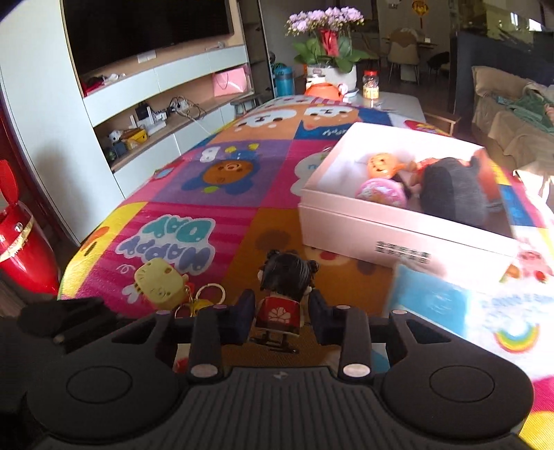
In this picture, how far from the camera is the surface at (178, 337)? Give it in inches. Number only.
3.5
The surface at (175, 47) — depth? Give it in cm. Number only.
153.1
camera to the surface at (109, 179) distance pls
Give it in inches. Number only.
52.1
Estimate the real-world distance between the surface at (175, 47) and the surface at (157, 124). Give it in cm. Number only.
66.6
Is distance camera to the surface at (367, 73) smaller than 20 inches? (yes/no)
No
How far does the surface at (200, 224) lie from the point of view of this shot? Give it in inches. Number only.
12.5
